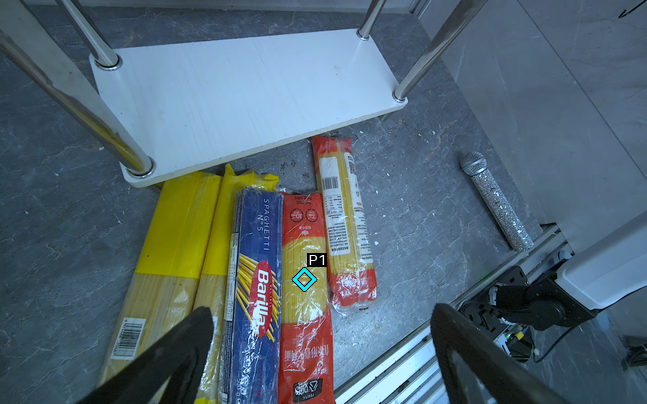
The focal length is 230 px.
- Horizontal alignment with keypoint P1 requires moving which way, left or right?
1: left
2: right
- 1
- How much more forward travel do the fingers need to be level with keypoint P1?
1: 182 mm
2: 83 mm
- 1
